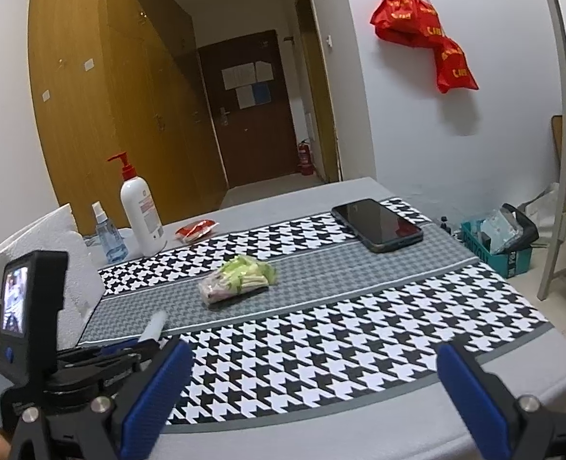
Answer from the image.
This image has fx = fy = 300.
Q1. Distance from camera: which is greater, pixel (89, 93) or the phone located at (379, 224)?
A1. pixel (89, 93)

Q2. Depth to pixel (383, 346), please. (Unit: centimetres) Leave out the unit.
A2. 22

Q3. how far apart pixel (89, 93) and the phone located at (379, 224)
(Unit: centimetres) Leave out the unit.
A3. 166

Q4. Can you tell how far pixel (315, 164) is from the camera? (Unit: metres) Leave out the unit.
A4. 3.60

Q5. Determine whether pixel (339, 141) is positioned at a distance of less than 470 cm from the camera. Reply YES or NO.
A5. YES

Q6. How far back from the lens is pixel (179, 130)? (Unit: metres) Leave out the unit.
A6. 2.42

